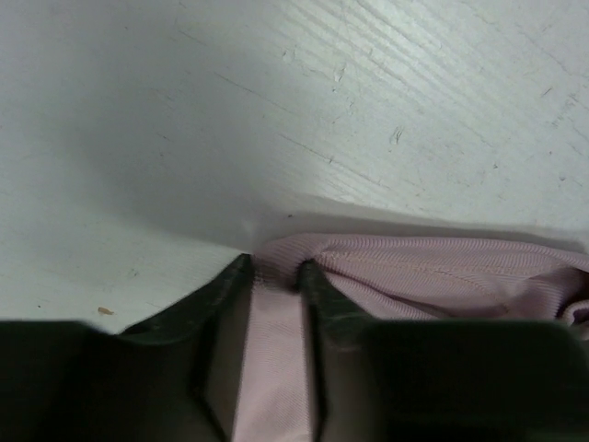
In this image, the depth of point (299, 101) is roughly 0.125 m.
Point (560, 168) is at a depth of 0.148 m.
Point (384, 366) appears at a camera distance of 0.033 m.
